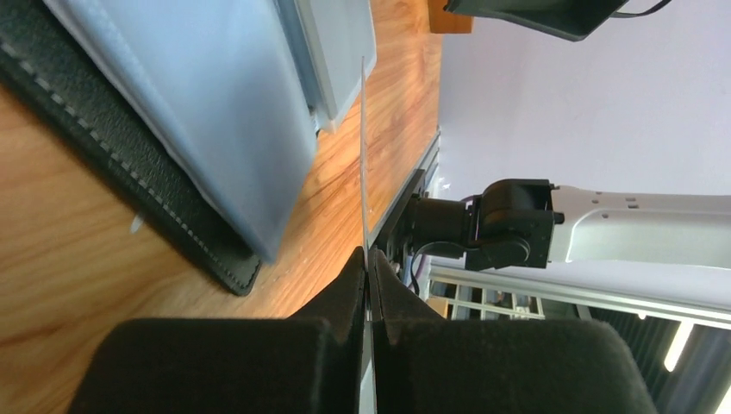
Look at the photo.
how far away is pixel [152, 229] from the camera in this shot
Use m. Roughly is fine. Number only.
0.09
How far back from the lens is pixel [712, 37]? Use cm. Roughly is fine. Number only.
52
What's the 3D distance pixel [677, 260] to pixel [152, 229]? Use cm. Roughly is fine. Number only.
40
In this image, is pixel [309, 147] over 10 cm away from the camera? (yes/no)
Yes
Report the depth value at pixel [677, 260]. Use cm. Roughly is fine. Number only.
32
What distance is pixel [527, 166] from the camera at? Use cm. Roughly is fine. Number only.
66
